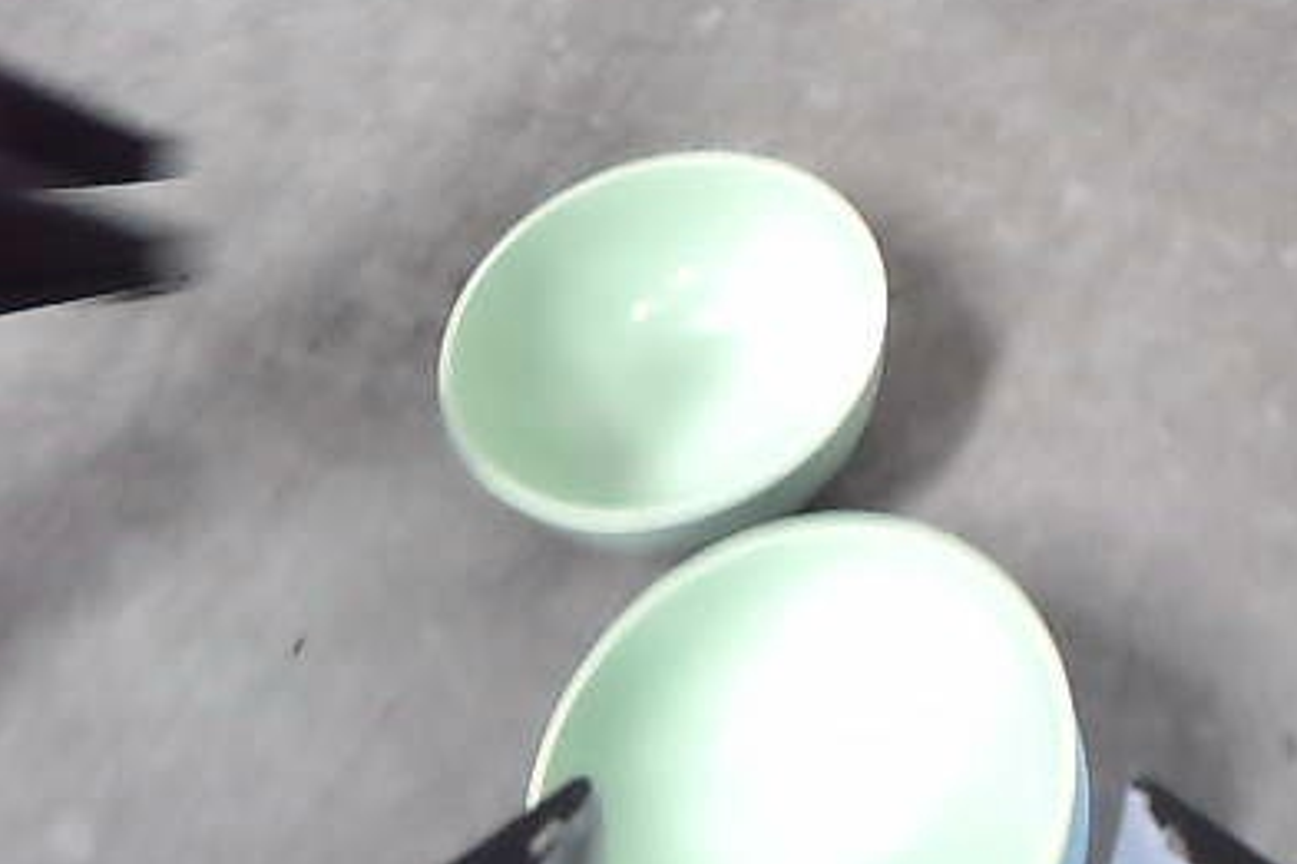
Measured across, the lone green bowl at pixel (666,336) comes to 5.5 inches.
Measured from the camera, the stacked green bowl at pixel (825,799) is 15.4 inches away.
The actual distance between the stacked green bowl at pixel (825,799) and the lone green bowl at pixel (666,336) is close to 7.1 inches.
